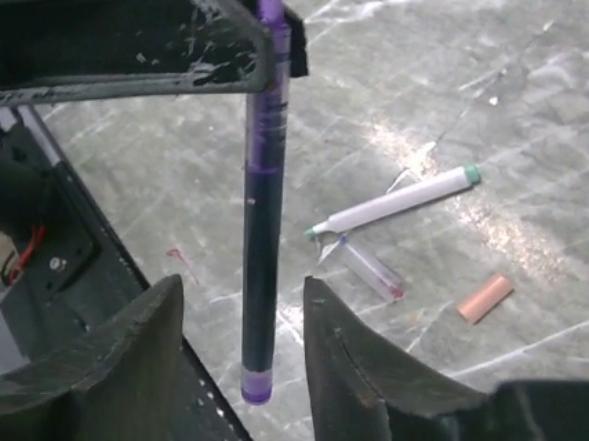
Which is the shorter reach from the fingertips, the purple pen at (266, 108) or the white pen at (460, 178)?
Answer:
purple pen
